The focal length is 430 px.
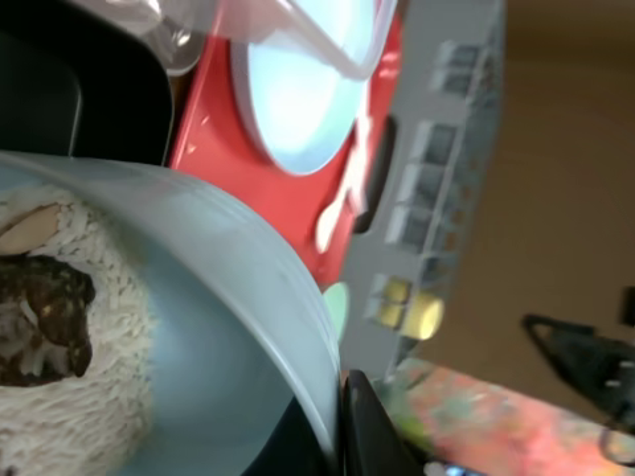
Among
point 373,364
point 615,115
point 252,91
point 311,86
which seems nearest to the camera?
point 252,91

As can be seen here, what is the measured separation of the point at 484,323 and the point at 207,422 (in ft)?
3.21

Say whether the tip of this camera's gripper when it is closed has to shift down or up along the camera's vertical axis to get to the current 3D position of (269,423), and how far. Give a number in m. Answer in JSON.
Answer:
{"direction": "down", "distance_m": 0.019}

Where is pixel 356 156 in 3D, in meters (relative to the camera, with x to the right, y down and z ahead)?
(0.041, -0.085, 0.447)

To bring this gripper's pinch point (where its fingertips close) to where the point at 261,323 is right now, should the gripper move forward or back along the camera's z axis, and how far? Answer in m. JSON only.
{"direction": "back", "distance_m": 0.023}

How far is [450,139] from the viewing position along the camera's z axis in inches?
19.04

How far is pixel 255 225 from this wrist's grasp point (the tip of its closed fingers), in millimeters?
43

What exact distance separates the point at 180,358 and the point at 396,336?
1.325 ft

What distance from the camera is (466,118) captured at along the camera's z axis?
18.78 inches

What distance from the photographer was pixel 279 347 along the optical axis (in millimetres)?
71

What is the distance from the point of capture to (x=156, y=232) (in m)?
0.07

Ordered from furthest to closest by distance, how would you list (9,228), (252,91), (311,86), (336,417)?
1. (311,86)
2. (252,91)
3. (9,228)
4. (336,417)

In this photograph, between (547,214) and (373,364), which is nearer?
(373,364)

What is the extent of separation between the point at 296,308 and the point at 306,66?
0.902 feet

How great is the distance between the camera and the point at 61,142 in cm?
17.7

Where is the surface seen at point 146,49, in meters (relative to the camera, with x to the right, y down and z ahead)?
(-0.061, -0.067, 0.156)

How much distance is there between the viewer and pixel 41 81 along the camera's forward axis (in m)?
0.16

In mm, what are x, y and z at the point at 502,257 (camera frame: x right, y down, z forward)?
(431, 45, 978)

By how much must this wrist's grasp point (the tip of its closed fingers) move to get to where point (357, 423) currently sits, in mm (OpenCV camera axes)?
(2, -5, -28)

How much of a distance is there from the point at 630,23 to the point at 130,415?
93.7 cm

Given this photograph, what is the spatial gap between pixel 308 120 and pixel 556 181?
0.80 meters

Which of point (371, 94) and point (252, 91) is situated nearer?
point (252, 91)

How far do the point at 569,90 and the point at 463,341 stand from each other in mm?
622

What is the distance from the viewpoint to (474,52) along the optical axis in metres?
0.47

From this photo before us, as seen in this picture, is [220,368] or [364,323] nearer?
[220,368]

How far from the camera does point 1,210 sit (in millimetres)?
105

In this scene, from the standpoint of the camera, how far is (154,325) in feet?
0.41
